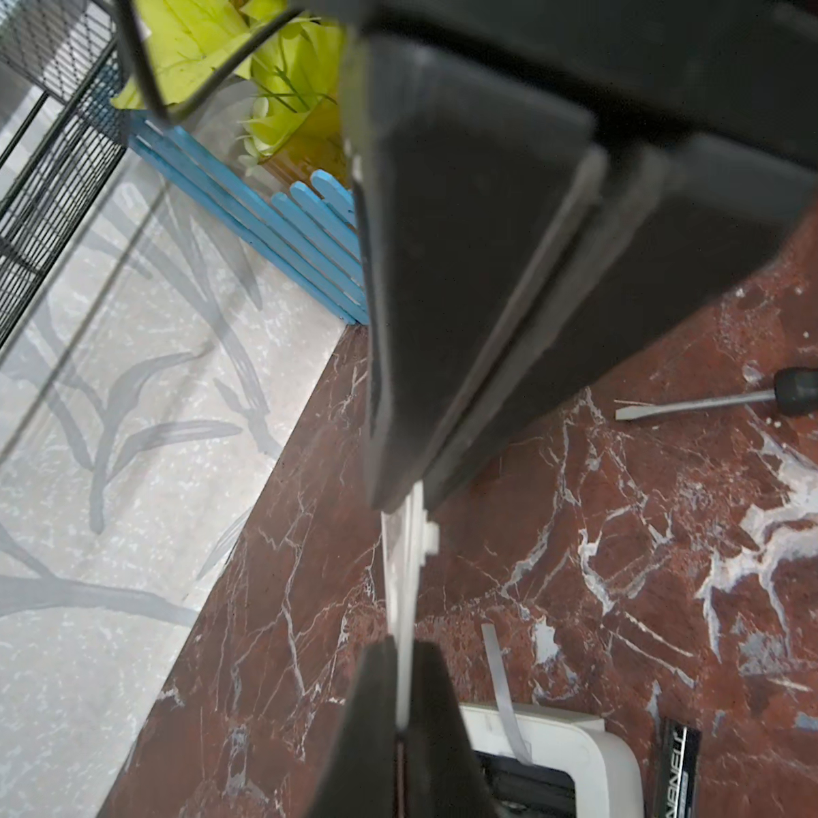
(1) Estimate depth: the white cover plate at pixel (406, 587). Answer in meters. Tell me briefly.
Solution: Somewhere near 0.086 m.
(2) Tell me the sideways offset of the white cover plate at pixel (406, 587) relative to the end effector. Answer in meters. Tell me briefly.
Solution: For the white cover plate at pixel (406, 587): 0.001 m to the right.
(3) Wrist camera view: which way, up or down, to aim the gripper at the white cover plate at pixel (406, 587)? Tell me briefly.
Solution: Direction: up.
